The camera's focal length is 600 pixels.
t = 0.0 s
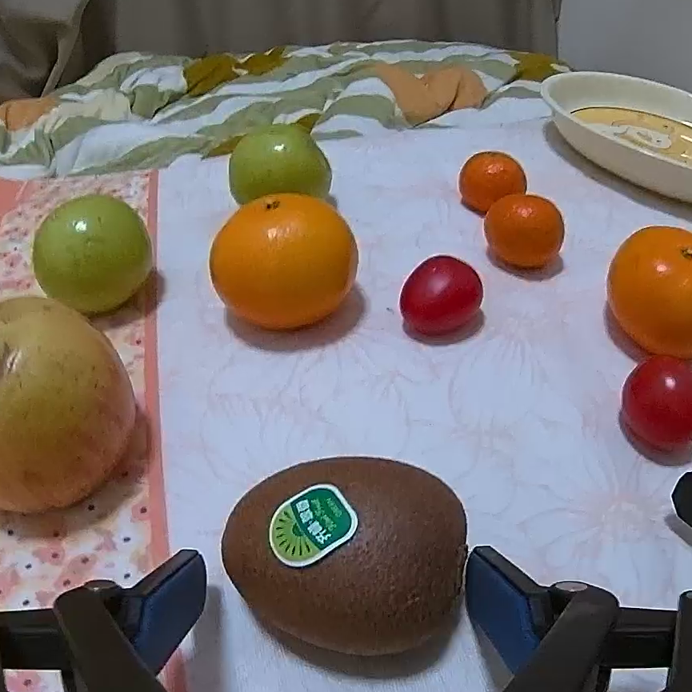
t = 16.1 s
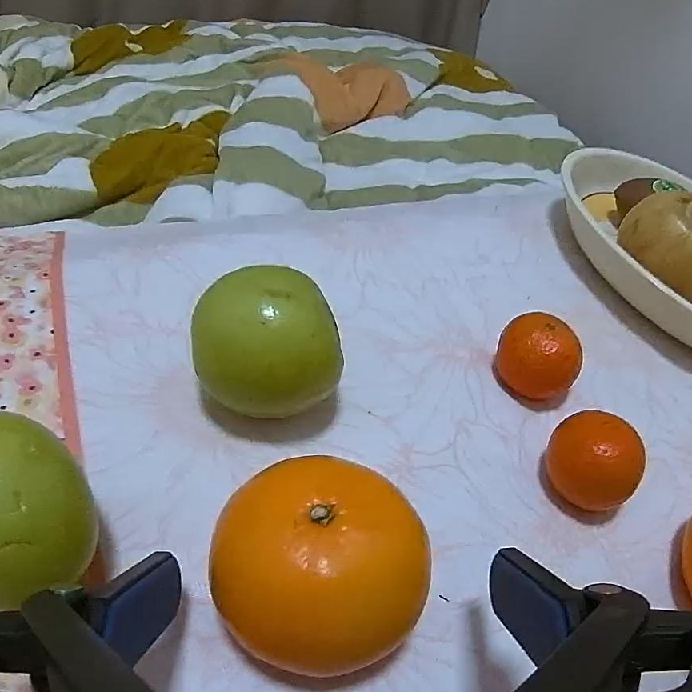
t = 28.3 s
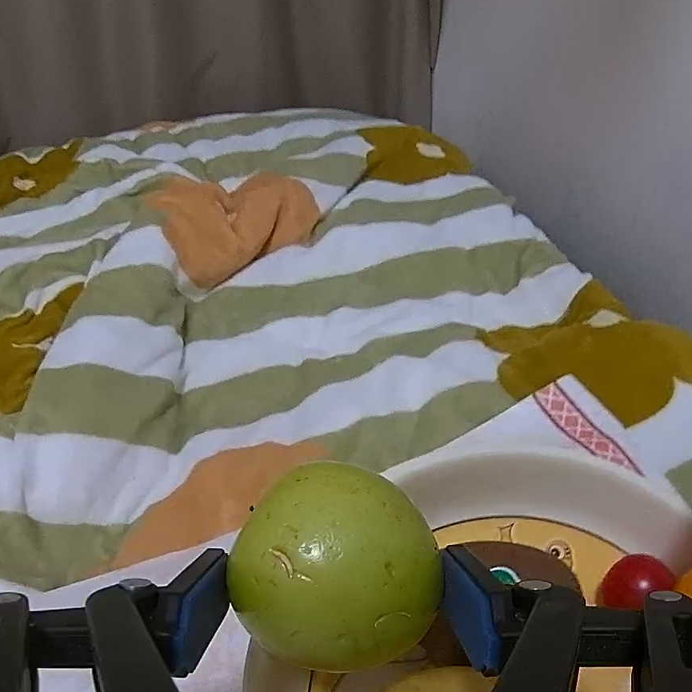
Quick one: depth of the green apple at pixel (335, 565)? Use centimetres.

12.7 centimetres

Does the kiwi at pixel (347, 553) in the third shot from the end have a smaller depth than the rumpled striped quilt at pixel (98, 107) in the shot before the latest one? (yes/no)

yes

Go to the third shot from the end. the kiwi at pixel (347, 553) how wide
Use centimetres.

5.9 centimetres

